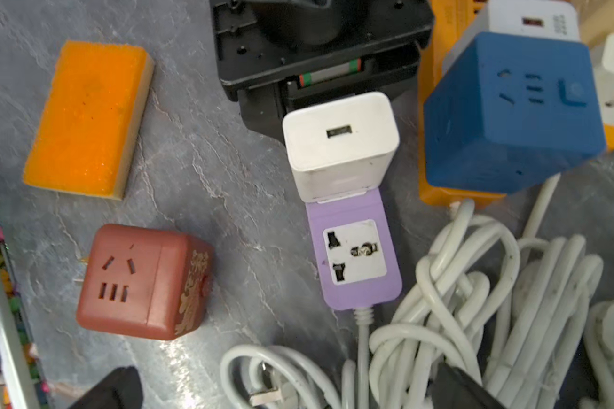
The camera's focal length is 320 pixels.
Question: For 'the gripper does not have the orange sponge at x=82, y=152 on its ___ side' to be inaccurate in the camera view, which word goes in the blank, right or left?
[a] right
[b] left
Answer: b

Question: An arm moving in from the image's right side grabs the first object it reaches horizontally. Which is it, the orange sponge or the white plug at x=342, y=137?
[a] the white plug
[b] the orange sponge
Answer: a

Question: If a tracker's offset is estimated x minus true x (rightward positive), and it put the estimate on the red-brown cube socket when the truth was the white plug, is the offset negative or positive?
[a] negative
[b] positive
Answer: a

Question: If you cropped rows off the bottom of the photo one at a time, which of the red-brown cube socket or the orange sponge would disappear first?
[a] the orange sponge
[b] the red-brown cube socket
Answer: b

Question: Relative to the red-brown cube socket, does the gripper go away from or toward it when sliding slightly left in the camera's view?
[a] away from
[b] toward
Answer: b

Question: To touch the orange sponge, would the camera have to travel farther than the white plug is from it?
[a] no
[b] yes
Answer: b

